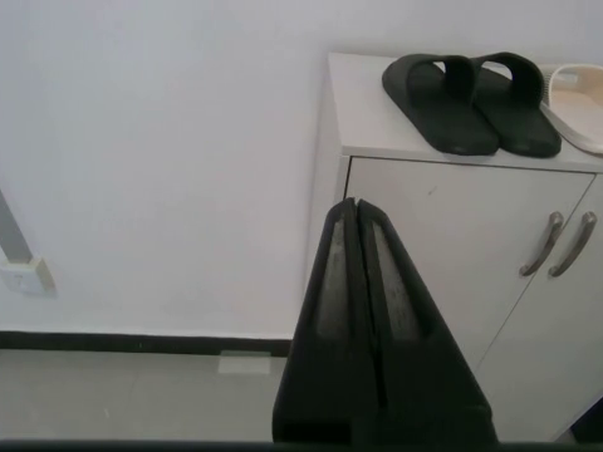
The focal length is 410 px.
Depth estimate for the spot at (147, 187), please. Round it.
Answer: around 47cm
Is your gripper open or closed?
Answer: Closed
Estimate how far from the lens the black slippers at (470, 86) is. Round it.
Answer: around 28cm
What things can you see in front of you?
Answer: I see a white cabinet with metal handles, dark slippers, a cream-coloured item, a white wall and a grey floor.
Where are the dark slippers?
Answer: On top of the white cabinet
